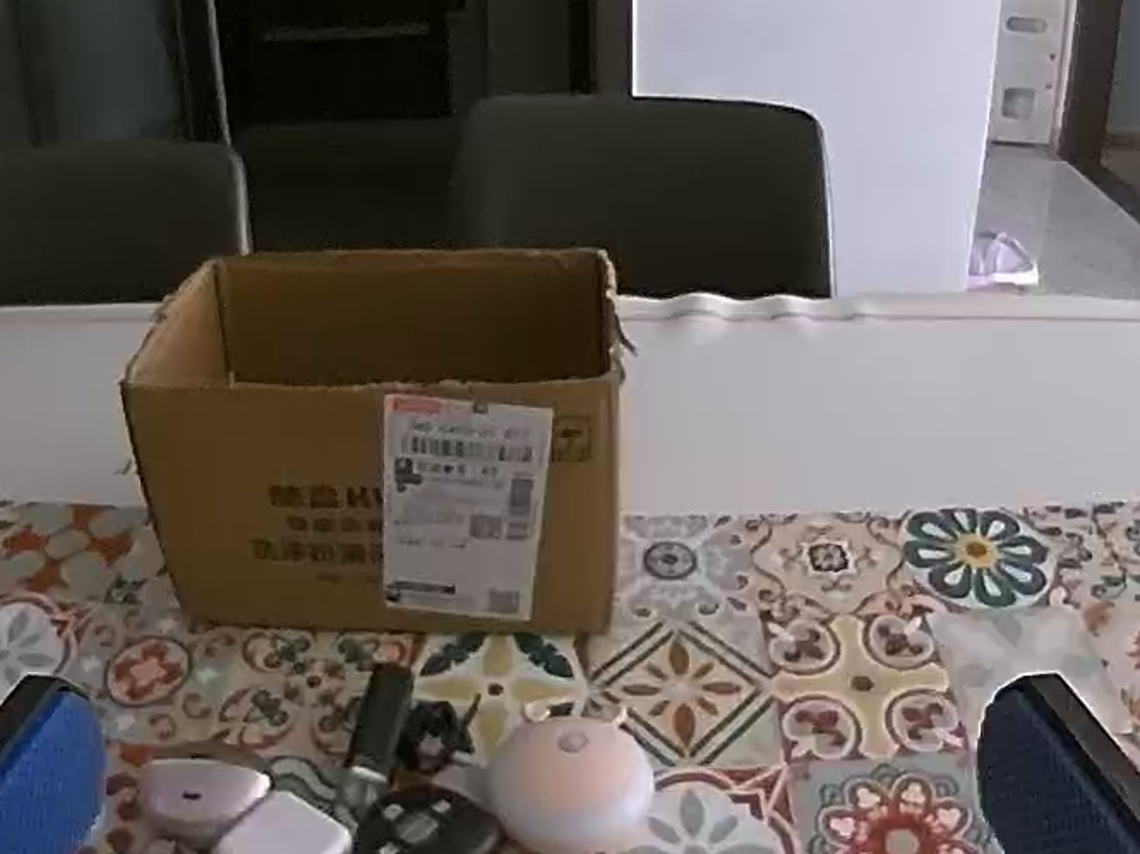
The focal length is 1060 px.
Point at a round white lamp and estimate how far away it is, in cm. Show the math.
Position in the image: (570, 789)
Opposite edges: (479, 788), (654, 788)
Apparent size = 654 - 479 = 175 px
Actual size ≈ 7.4 cm
Depth = focal length · actual size / apparent size = 1060 · 7.4 / 175 = 44.8 cm
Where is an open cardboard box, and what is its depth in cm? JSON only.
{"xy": [381, 469], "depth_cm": 48.5}
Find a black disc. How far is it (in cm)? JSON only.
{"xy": [427, 829], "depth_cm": 40.2}
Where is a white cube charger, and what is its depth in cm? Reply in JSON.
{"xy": [278, 851], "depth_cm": 39.0}
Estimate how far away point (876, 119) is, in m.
1.640
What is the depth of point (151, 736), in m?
0.476
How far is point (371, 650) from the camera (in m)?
0.533
